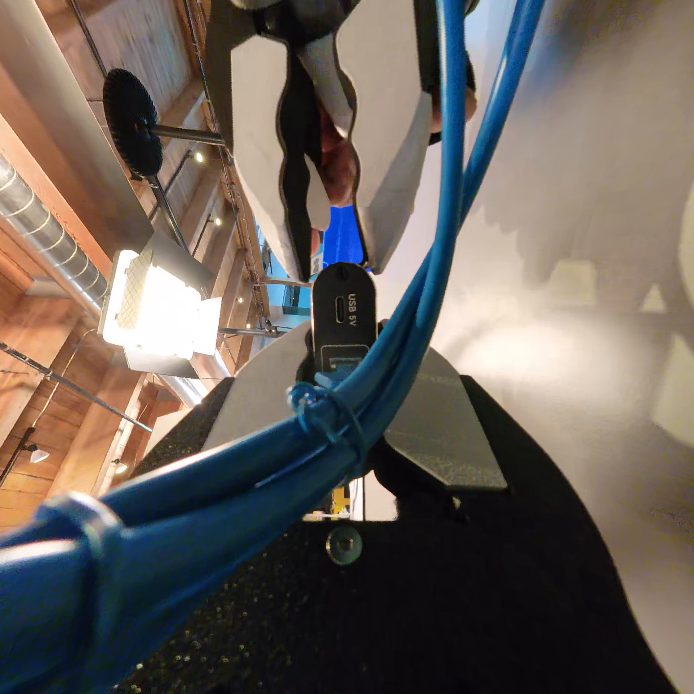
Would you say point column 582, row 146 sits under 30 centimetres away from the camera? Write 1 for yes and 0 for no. 1
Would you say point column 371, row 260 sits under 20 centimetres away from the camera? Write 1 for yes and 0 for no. 1
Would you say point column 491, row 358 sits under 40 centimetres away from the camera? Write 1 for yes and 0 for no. 1
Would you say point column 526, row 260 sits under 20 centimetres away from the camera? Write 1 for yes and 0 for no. 1
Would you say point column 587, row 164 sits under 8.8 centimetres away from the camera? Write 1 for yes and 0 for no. 0
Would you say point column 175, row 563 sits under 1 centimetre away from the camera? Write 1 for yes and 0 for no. 0
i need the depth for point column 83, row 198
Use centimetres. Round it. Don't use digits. Two hundred thirteen centimetres
